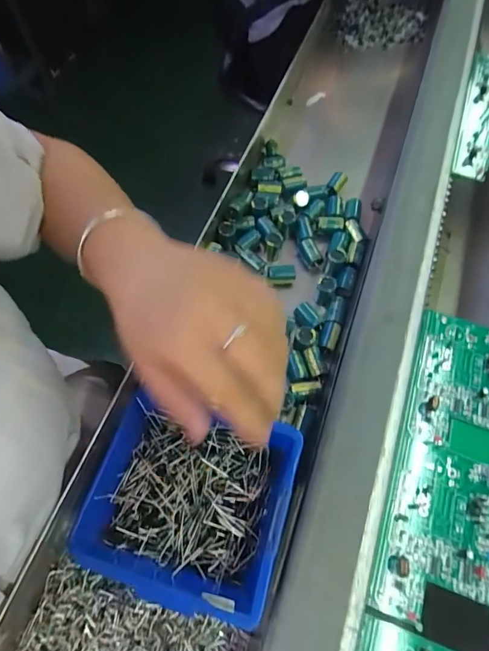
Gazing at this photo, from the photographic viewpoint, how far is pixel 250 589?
27.1cm

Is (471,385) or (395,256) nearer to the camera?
(471,385)

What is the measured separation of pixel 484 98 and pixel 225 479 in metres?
0.523

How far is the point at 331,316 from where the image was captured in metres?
0.373

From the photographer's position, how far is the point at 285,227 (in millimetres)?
413

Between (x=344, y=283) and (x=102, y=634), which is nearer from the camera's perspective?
(x=102, y=634)

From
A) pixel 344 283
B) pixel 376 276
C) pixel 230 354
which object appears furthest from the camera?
pixel 344 283

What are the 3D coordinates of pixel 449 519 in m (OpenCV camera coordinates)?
(0.137, 0.130, 0.271)

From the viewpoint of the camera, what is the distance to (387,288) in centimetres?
33.1

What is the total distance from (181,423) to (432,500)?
0.609 ft

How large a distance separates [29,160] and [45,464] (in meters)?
0.217

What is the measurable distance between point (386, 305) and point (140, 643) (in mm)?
296

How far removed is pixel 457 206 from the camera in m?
0.520

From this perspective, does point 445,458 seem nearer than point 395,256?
Yes

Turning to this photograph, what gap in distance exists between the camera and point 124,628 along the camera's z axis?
0.866 feet

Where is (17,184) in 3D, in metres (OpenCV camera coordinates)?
(-0.152, -0.094, 0.265)

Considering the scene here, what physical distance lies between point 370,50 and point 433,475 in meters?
0.692

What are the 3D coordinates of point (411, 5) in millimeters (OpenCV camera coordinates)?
(310, -596, 751)

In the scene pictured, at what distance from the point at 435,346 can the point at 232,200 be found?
0.241 meters

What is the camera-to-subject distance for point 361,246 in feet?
1.360

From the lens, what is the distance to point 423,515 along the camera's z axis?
27.2cm

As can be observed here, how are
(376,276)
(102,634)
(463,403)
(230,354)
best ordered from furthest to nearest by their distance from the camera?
(376,276) → (463,403) → (102,634) → (230,354)

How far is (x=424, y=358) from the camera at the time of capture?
0.319 meters
